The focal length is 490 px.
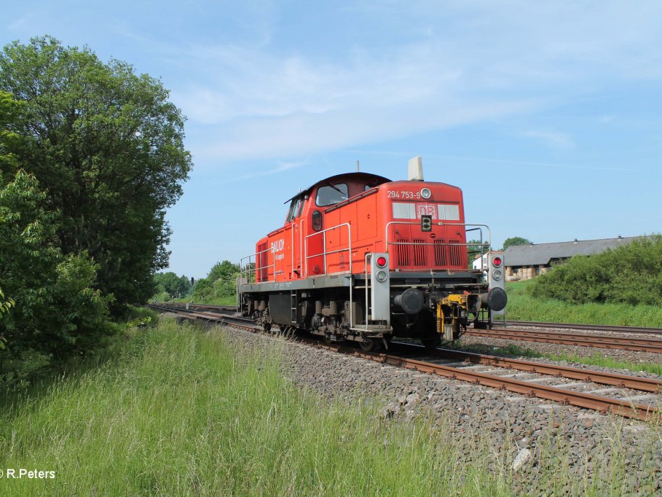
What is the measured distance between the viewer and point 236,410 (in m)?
5.18

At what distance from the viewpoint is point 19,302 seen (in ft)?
25.9

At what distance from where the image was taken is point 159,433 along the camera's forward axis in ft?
15.1

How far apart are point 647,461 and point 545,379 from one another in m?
3.49

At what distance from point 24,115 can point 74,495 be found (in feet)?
61.0

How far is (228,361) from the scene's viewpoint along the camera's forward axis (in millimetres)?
8455

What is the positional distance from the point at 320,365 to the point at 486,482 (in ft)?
19.6

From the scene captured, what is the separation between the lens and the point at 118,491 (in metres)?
3.61

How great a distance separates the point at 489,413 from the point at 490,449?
5.98 feet

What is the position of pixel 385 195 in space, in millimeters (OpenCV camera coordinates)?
(1064, -1023, 9477)

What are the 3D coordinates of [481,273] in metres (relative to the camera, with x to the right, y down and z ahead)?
(2.93, 0.49, 9.48)

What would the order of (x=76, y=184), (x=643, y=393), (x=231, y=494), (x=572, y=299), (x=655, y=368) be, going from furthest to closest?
(x=572, y=299), (x=76, y=184), (x=655, y=368), (x=643, y=393), (x=231, y=494)

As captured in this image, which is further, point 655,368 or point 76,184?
point 76,184

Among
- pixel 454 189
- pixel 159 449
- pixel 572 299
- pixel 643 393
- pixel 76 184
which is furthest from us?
pixel 572 299

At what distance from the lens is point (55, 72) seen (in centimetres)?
1976

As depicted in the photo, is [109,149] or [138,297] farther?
[138,297]

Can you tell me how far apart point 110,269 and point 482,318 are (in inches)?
670

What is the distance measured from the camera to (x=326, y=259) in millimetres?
11471

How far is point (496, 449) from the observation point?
4.36 metres

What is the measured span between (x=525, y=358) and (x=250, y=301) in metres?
11.2

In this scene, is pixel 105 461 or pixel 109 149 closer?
pixel 105 461

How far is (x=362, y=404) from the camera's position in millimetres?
5694

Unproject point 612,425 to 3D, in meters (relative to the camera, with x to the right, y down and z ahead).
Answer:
(2.36, 1.48, 4.04)
